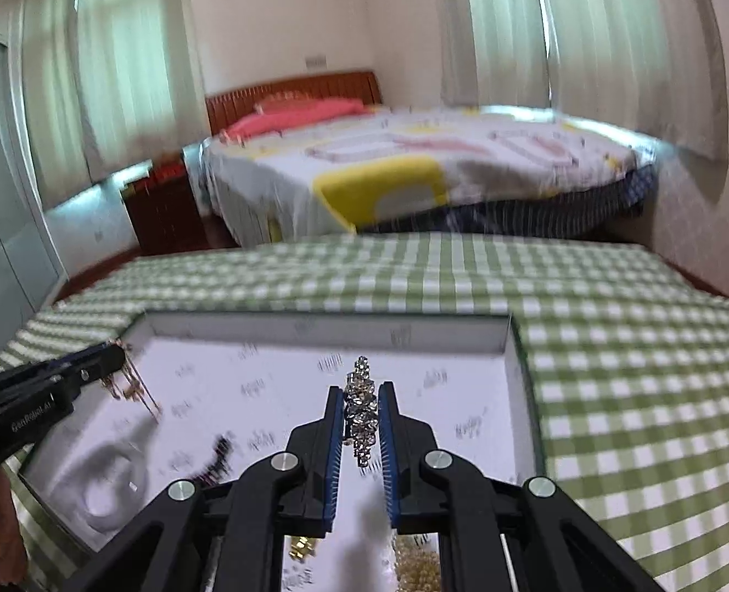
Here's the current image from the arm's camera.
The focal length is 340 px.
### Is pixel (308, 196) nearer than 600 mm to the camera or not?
Yes

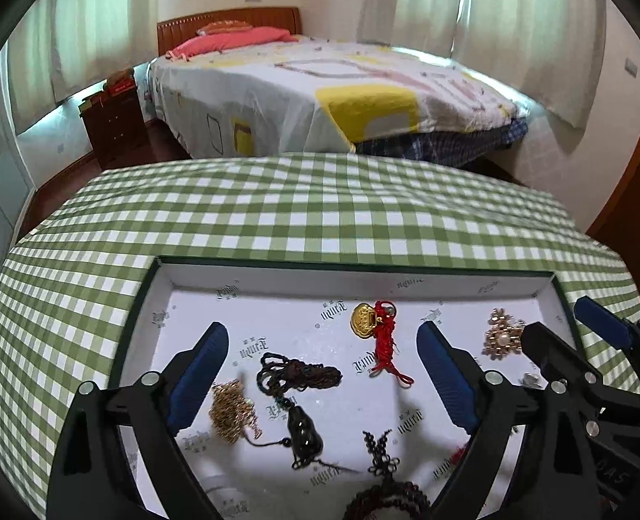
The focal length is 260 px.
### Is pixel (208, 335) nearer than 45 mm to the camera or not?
No

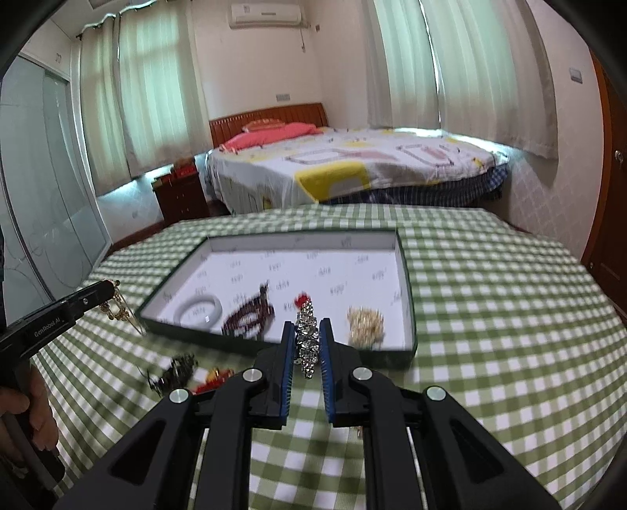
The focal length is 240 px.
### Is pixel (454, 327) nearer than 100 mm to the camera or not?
No

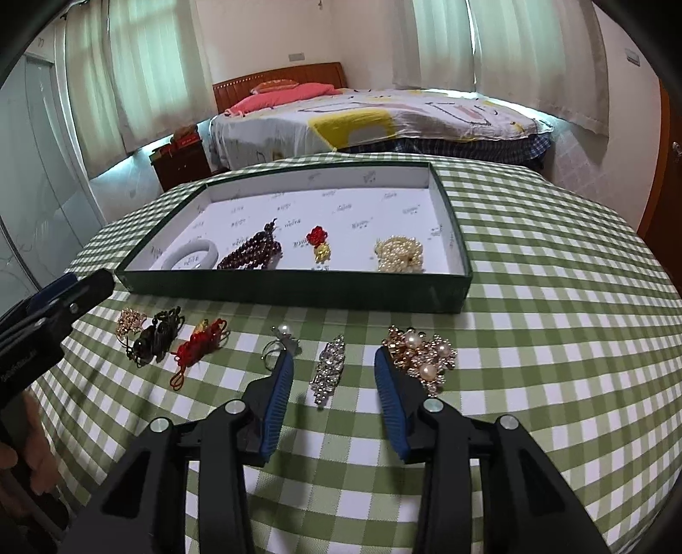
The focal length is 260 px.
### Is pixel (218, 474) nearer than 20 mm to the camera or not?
No

